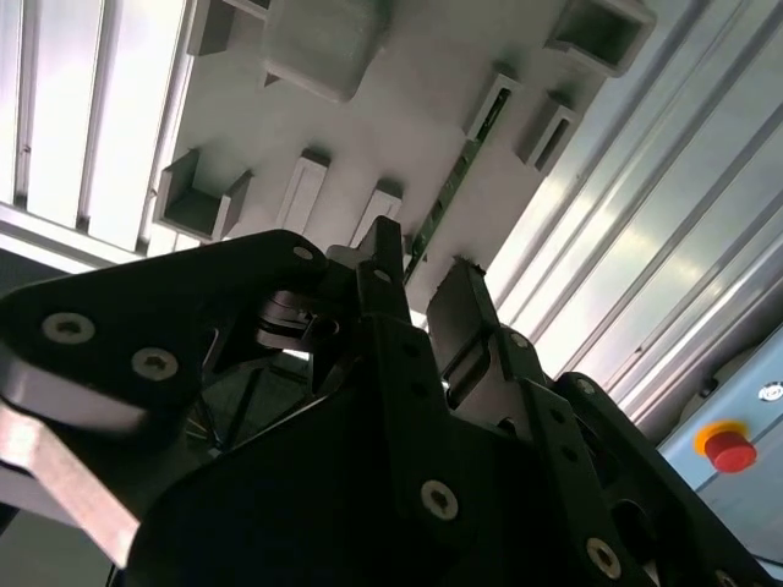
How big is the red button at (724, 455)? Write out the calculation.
Real span ≈ 2.8 cm
Edges: (712, 463), (747, 441)
Apparent span = sqrt((747 - 712)^2 + (463 - 441)^2) = 41 px
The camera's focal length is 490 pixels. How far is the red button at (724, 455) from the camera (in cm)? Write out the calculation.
Depth = focal length * real span / apparent span = 490 * 2.8 / 41 = 33.5 cm
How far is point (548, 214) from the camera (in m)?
0.309
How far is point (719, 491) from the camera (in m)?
0.383
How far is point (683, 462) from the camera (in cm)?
36.2
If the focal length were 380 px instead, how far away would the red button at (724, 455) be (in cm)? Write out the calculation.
Depth = focal length * real span / apparent span = 380 * 2.8 / 41 = 26.0 cm
